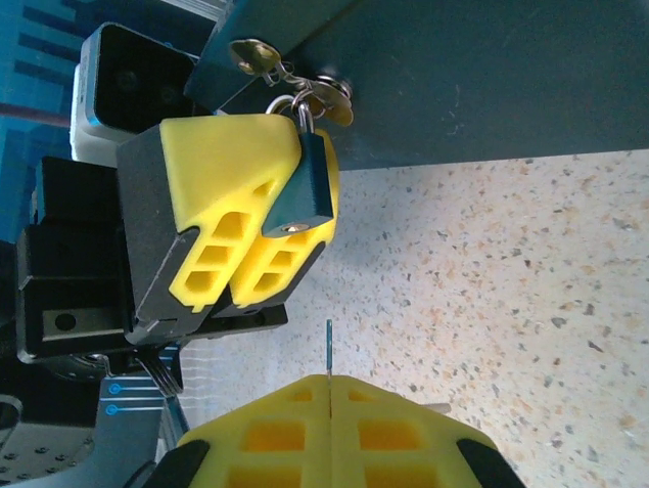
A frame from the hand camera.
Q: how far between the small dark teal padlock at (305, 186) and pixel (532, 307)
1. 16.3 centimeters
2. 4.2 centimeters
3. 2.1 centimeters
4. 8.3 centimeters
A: 4
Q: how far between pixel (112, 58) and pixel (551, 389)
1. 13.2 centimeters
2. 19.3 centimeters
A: 2
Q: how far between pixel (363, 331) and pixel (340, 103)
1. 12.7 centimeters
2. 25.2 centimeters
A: 1
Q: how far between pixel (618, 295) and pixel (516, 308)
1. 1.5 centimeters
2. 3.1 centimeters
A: 2
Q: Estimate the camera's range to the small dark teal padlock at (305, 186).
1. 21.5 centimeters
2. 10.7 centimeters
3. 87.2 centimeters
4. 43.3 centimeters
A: 2
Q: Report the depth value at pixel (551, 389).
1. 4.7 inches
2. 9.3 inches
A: 1
